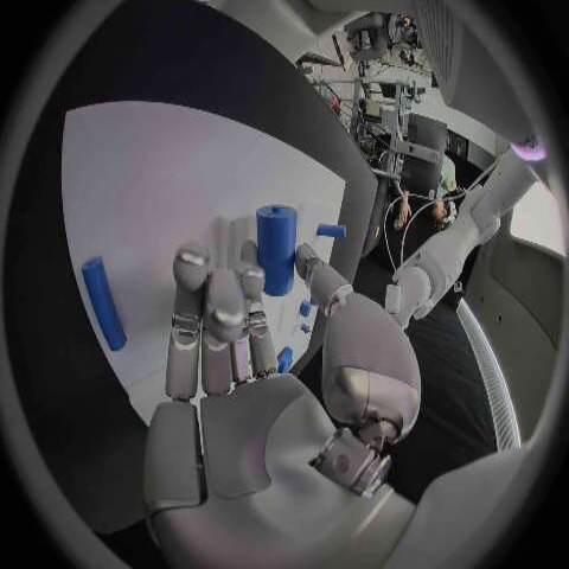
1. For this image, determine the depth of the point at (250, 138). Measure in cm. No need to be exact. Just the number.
12
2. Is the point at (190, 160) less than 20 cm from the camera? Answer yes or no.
yes
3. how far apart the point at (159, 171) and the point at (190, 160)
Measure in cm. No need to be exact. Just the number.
2
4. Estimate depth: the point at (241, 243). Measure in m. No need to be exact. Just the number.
0.15
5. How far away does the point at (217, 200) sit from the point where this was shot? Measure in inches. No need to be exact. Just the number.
5
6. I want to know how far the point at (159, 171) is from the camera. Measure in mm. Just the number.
76
